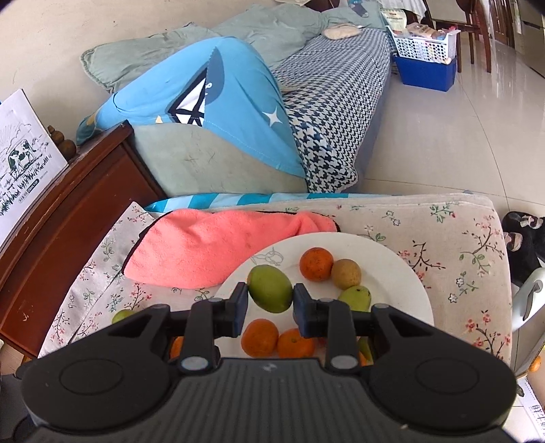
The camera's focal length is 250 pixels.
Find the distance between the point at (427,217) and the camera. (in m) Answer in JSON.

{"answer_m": 0.246}

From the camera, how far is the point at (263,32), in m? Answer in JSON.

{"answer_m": 0.917}

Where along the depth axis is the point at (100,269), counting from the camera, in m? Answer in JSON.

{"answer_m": 0.370}

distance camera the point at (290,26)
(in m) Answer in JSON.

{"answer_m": 1.046}

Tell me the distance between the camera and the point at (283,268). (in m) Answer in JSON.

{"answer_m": 0.259}

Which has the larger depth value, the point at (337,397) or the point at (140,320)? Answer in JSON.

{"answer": "point at (140,320)"}

